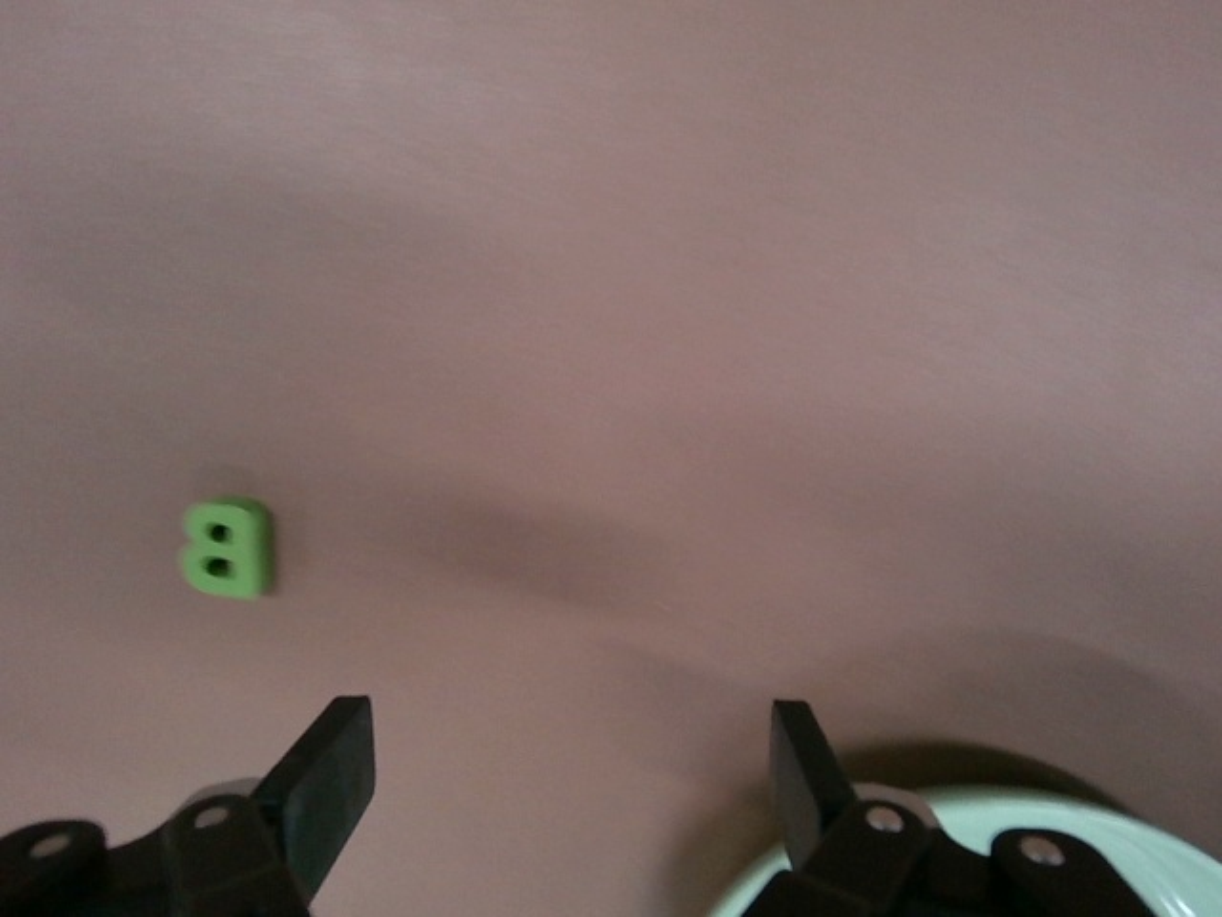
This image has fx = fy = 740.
Set the gripper width for the small green letter: how wide is it, in centimeters? 2.4
Estimate the distance between the camera and the small green letter. Give it in centimeters. 23.2
